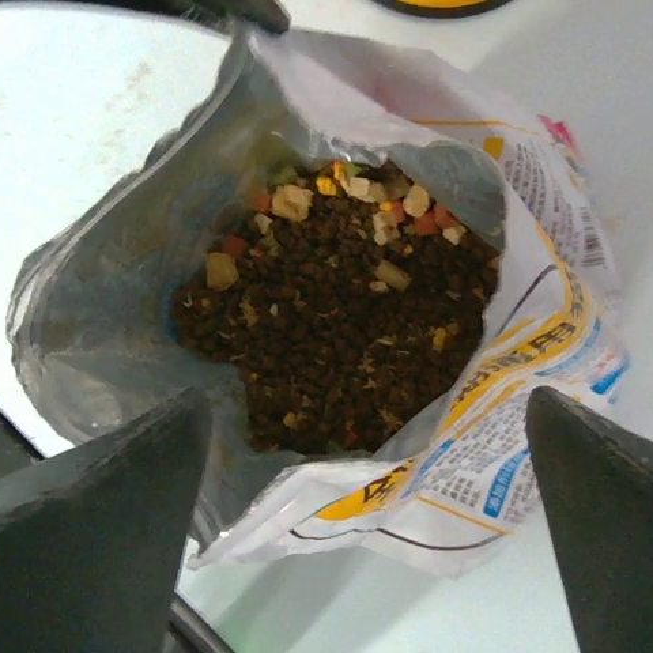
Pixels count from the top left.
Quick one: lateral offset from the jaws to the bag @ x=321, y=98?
Left: 0.7 inches
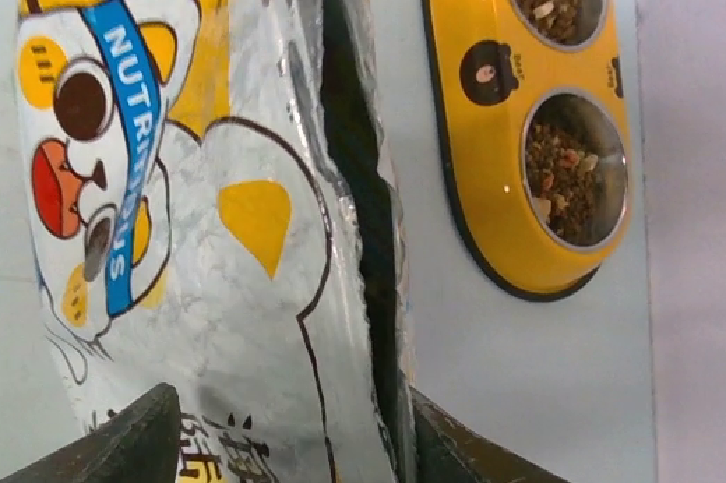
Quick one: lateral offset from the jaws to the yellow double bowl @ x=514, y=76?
Right: 7.2 inches
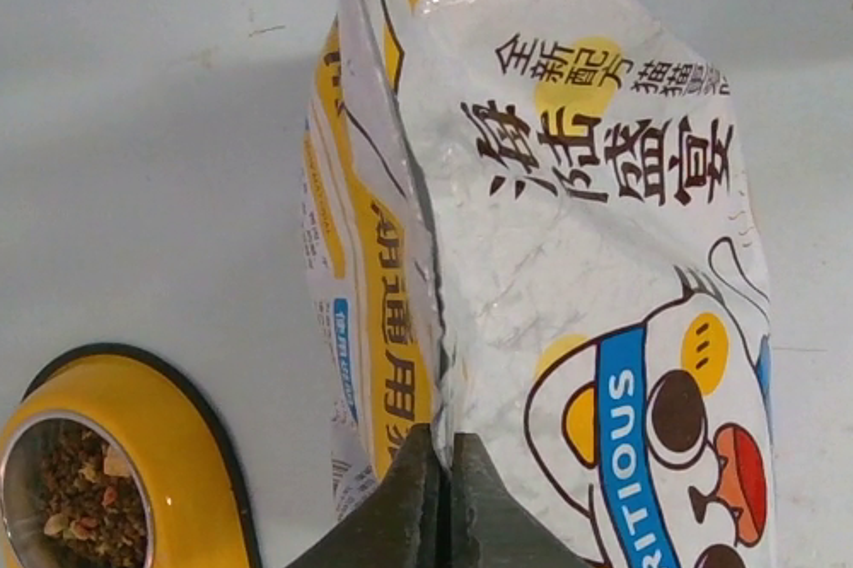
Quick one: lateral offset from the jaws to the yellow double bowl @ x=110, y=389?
Left: 8.7 inches
